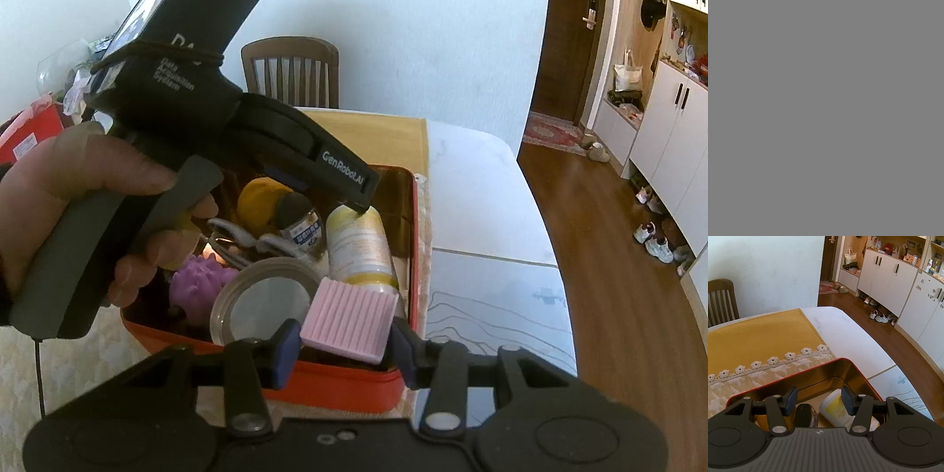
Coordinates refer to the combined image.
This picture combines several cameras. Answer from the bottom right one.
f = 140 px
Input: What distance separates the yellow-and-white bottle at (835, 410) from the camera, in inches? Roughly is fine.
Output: 6 in
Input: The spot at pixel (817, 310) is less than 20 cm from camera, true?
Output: No
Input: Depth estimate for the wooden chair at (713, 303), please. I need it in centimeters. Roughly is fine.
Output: 66 cm
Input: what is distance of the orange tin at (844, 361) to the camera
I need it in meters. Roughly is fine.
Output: 0.19 m
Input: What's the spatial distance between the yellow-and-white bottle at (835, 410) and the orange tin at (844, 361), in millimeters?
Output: 72 mm
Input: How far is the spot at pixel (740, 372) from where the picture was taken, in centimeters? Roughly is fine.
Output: 22 cm
